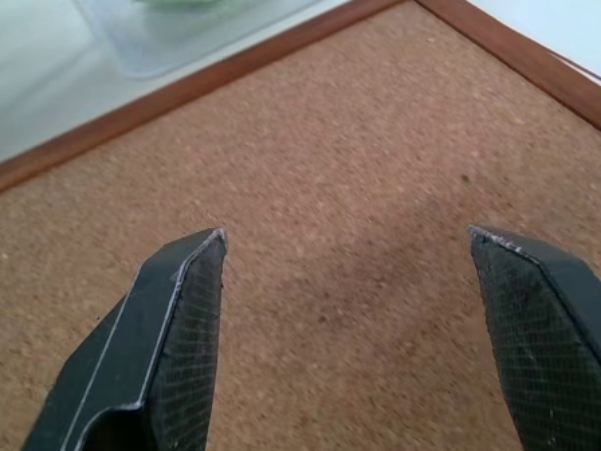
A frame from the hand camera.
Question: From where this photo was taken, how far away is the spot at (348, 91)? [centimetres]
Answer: 24 centimetres.

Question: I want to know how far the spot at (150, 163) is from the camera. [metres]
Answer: 0.24 metres.

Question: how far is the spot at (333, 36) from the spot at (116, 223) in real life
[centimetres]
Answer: 14 centimetres.

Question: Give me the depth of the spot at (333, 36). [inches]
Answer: 11 inches.

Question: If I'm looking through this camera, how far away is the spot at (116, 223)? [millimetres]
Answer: 217 millimetres.

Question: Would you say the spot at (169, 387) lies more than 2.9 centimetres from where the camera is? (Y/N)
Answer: Y.

